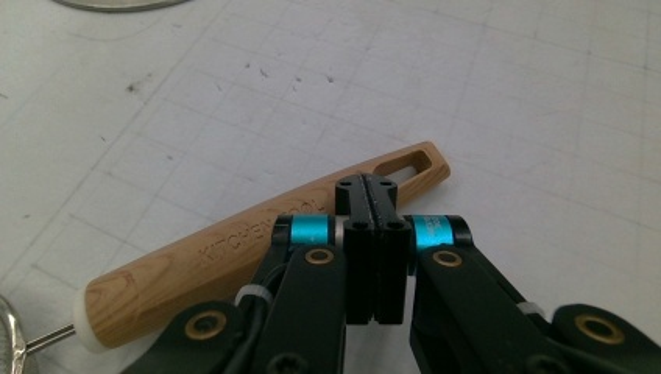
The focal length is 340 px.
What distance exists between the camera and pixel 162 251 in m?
0.098

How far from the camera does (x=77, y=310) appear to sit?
0.295 feet

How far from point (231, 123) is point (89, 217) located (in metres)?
0.062

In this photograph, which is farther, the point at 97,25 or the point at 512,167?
the point at 97,25

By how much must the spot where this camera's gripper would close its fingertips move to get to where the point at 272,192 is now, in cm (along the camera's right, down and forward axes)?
(-3.2, -0.4, 1.2)

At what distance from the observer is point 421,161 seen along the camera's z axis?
0.123 metres

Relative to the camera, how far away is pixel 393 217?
0.076 m

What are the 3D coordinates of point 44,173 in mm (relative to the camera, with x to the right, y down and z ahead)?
(-111, -5, 130)

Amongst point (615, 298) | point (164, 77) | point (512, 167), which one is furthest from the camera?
point (164, 77)

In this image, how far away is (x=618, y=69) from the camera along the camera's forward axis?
0.148 meters

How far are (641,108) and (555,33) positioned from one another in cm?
5.0

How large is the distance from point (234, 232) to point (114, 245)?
55mm

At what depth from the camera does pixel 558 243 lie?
0.113 meters

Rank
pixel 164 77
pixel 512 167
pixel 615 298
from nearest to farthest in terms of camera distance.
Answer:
pixel 615 298 < pixel 512 167 < pixel 164 77

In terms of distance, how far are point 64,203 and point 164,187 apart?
37mm

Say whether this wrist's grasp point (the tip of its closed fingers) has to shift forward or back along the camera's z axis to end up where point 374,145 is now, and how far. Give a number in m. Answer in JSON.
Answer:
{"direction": "forward", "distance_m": 0.020}

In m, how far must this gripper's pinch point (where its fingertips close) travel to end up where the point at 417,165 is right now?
0.030

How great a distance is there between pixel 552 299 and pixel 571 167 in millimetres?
52

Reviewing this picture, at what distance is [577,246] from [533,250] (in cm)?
1.5

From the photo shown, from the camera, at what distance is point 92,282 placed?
0.094m

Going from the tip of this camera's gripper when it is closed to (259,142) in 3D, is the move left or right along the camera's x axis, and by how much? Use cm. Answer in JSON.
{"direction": "left", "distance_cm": 3.8}

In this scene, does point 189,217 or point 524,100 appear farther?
point 524,100

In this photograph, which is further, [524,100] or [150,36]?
[150,36]

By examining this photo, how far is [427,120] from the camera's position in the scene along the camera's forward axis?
0.137m

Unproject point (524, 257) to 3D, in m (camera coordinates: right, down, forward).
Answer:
(0.065, 0.024, 0.111)

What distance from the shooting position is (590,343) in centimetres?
4.9

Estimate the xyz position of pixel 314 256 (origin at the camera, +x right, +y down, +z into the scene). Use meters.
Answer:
(-0.003, 0.014, 0.067)
